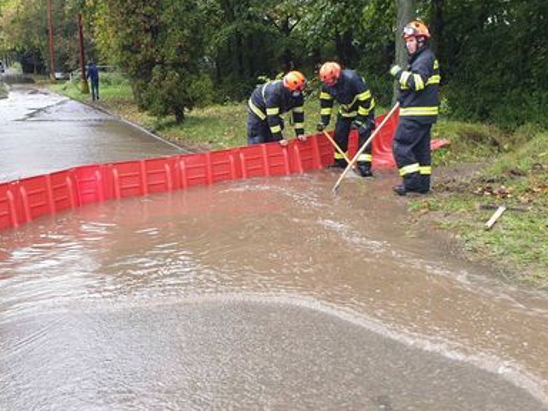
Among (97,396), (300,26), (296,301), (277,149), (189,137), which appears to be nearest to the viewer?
(97,396)

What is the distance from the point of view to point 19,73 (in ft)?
232

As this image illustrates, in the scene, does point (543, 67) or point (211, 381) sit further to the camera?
point (543, 67)

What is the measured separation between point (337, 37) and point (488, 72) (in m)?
8.07

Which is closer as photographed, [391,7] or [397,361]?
[397,361]

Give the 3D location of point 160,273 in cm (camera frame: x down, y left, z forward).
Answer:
(55, 93, 565)

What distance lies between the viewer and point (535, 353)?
421 cm

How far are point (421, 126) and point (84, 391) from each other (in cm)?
593

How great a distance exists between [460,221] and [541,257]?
129 centimetres

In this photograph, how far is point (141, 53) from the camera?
1730 centimetres

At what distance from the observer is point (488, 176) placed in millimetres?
9446

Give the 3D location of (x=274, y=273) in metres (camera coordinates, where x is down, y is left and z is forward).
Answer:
(0.54, 0.00, 5.60)

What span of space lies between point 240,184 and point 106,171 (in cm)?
186

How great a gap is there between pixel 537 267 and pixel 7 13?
51918mm

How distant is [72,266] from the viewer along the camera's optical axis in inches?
231

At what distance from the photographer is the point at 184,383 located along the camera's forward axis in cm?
376

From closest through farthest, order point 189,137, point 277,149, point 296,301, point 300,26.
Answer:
point 296,301, point 277,149, point 189,137, point 300,26

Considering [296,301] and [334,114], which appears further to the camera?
[334,114]

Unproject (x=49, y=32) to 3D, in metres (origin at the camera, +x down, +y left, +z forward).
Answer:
(-11.47, 14.84, 44.64)

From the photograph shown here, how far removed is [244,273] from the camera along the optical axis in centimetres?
562

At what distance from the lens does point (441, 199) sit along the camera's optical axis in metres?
8.19

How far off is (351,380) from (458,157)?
840cm

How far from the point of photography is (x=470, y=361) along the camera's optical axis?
410cm
